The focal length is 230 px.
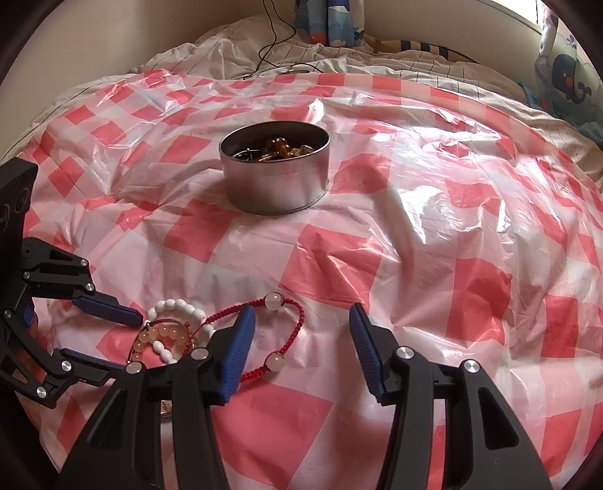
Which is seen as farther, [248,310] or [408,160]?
[408,160]

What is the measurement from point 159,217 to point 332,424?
0.222 metres

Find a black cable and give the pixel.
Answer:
(274, 40)

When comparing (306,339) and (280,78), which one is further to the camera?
(280,78)

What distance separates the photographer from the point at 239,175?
0.168 m

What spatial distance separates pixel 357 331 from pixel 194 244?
13.3 centimetres

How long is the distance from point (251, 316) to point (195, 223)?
0.106m

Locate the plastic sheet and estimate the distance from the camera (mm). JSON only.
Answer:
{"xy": [433, 234], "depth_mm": 141}

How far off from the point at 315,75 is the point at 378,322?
1.628 feet

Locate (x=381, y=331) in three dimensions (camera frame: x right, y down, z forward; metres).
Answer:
(0.035, 0.034, 0.093)

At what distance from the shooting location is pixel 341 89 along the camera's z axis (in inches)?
12.49

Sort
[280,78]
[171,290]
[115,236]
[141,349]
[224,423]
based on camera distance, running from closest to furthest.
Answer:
1. [224,423]
2. [141,349]
3. [171,290]
4. [115,236]
5. [280,78]

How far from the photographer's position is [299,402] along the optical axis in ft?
0.317

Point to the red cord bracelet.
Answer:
(294, 308)

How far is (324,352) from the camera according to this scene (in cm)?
11.8

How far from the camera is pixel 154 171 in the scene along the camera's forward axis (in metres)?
0.234

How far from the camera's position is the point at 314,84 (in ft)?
1.258

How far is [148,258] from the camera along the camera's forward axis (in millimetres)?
170

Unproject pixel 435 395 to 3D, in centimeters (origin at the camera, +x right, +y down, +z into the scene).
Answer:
(4.9, 5.2, 6.3)

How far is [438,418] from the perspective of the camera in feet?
0.264
